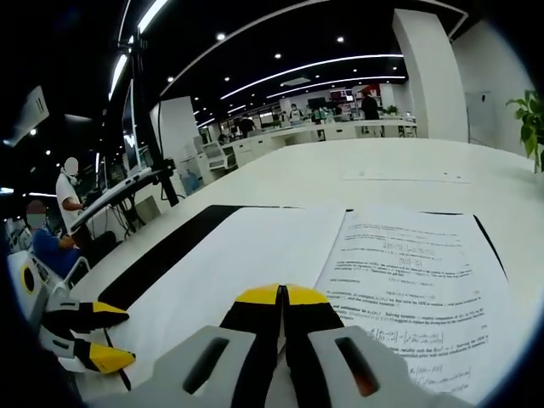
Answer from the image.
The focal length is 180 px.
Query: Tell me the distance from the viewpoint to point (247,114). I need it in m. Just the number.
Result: 5.482
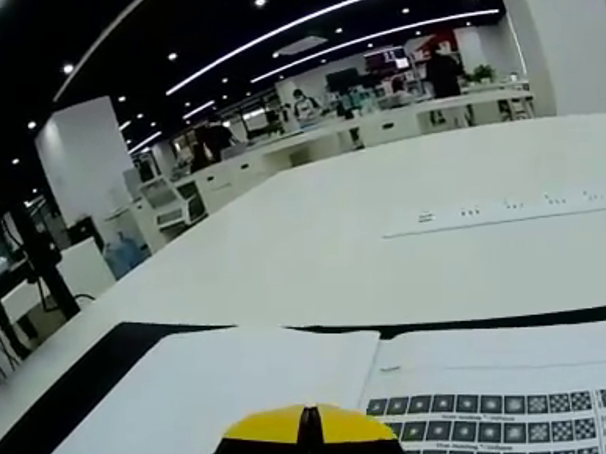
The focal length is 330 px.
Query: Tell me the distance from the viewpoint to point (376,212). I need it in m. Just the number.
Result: 0.355
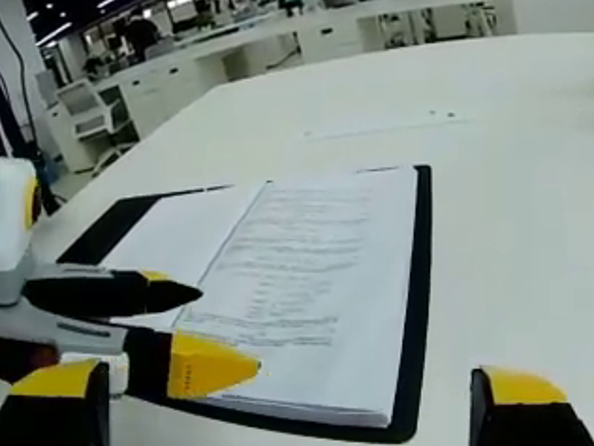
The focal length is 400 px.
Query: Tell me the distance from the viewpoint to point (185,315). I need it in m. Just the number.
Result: 0.321
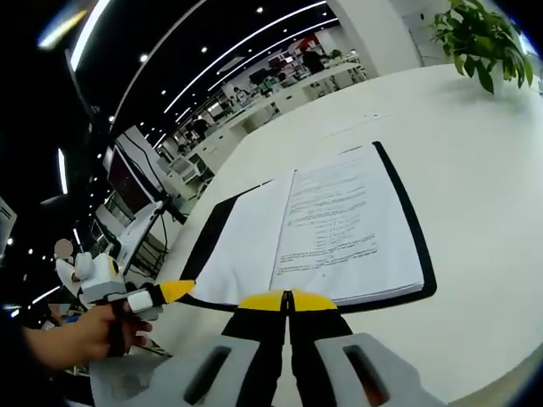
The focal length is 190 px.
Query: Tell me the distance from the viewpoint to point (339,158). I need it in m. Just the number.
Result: 0.353
